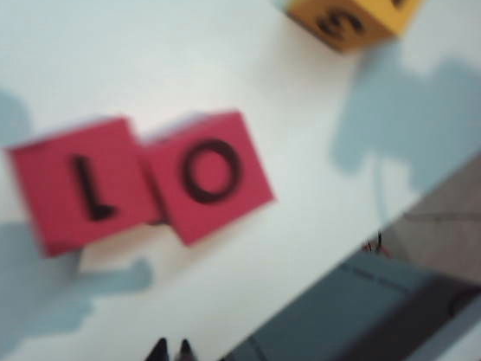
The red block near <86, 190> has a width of 5 cm.
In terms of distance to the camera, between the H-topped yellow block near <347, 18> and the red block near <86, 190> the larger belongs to the H-topped yellow block.
